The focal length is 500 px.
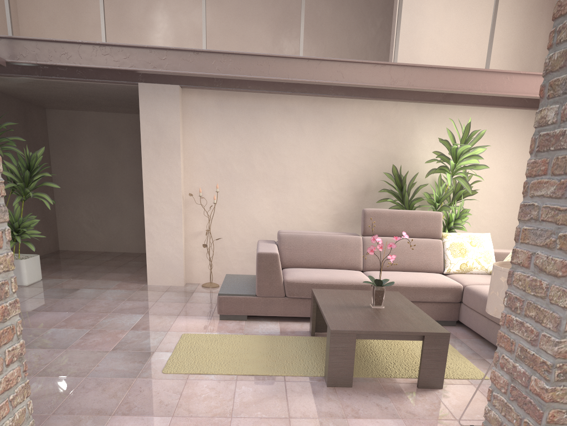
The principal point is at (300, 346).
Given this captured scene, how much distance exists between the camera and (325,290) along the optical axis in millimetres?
3925

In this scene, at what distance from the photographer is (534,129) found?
5.54 meters

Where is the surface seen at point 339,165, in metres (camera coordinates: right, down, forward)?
(0.42, -1.99, 5.52)

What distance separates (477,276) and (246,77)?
9.12 ft

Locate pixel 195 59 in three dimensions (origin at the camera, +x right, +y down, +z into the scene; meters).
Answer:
(-0.94, -2.57, 4.49)

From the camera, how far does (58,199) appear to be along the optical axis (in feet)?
25.2

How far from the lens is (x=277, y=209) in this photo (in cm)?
561

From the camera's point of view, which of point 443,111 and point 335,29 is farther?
point 335,29

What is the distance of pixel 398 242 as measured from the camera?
4807 millimetres

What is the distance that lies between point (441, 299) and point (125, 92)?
418 centimetres

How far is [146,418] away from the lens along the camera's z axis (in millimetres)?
2457

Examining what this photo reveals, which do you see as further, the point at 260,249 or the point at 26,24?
the point at 26,24

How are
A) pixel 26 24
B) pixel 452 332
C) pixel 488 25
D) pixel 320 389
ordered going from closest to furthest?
pixel 320 389
pixel 452 332
pixel 488 25
pixel 26 24

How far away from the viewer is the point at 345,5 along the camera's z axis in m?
6.63

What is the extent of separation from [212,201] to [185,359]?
2.83 meters

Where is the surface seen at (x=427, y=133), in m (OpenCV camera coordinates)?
(1.38, -2.33, 5.48)

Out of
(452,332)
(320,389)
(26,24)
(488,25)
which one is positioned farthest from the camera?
(26,24)

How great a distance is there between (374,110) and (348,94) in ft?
1.07

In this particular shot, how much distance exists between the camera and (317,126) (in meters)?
5.38

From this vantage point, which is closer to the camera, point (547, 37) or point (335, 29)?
point (547, 37)

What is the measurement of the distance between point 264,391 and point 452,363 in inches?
55.2

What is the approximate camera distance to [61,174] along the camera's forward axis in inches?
298

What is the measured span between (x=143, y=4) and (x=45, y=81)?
2218 millimetres
